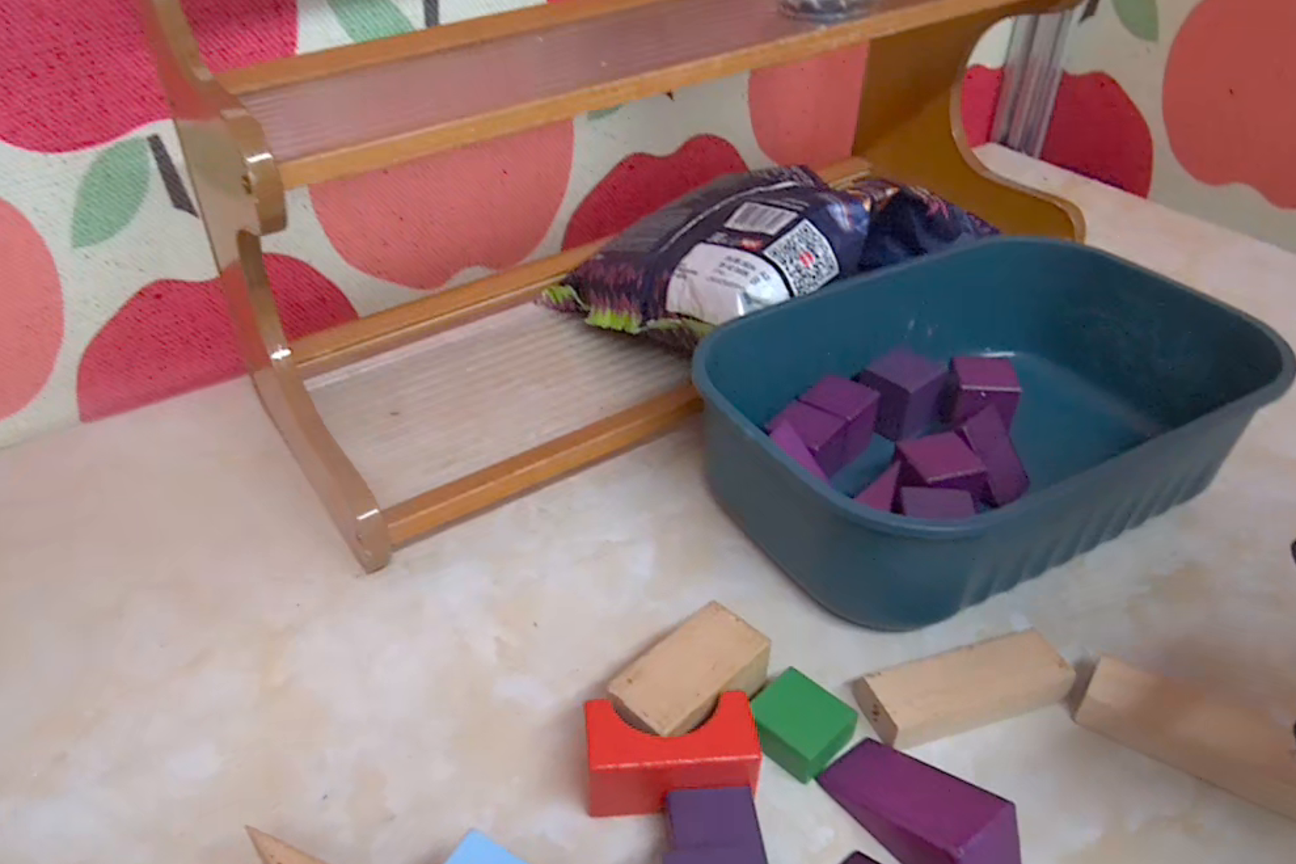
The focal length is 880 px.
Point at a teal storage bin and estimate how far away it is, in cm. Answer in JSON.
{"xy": [1148, 366], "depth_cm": 43.0}
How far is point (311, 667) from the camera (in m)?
0.368
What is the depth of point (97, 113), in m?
0.475
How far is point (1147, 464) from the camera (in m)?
0.337
